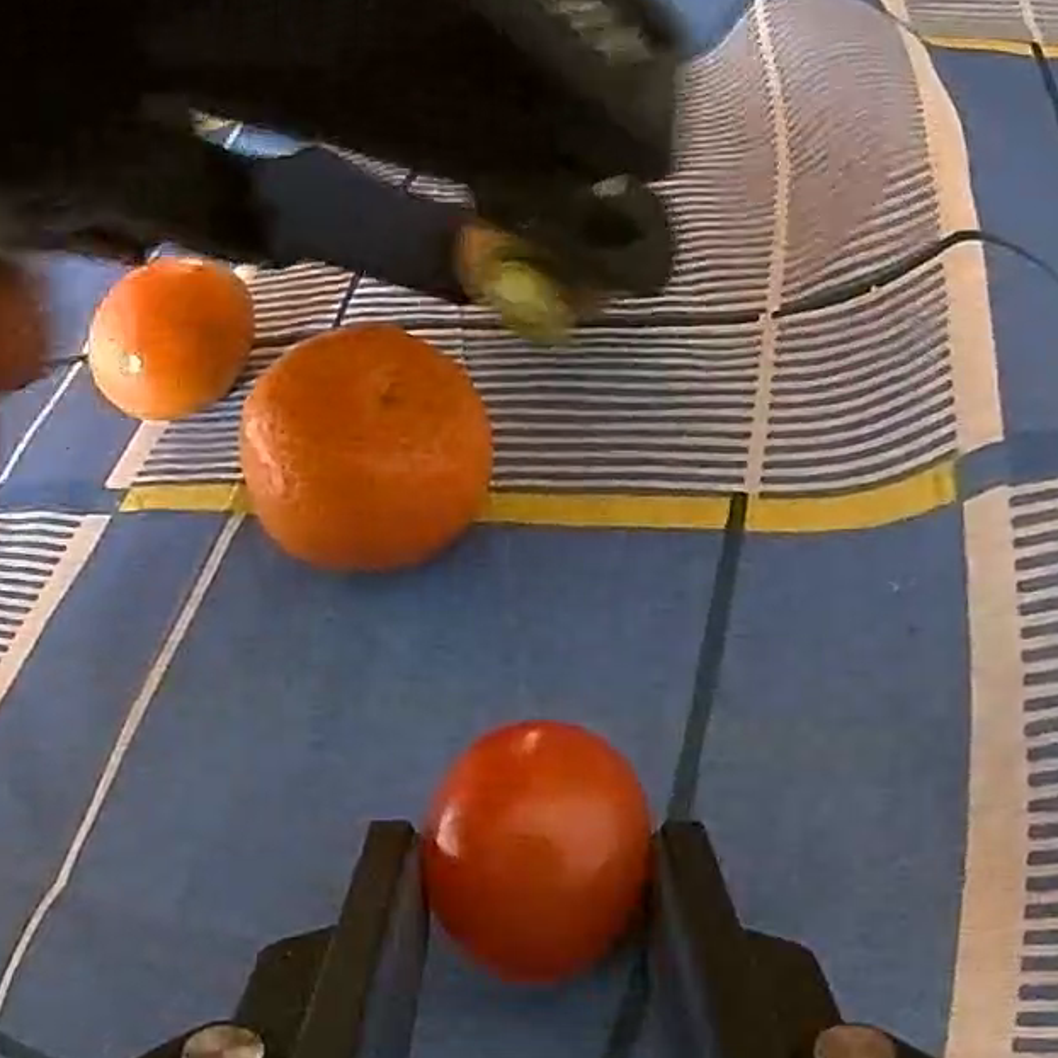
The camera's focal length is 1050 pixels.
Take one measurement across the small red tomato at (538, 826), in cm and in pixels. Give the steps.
Physical size ≈ 3.1 cm
Endpoints: (538, 720), (538, 984)
Size in the image = 984 − 720 = 264 px
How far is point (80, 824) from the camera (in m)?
0.155
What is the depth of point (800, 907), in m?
0.119
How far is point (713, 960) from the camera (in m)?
0.091
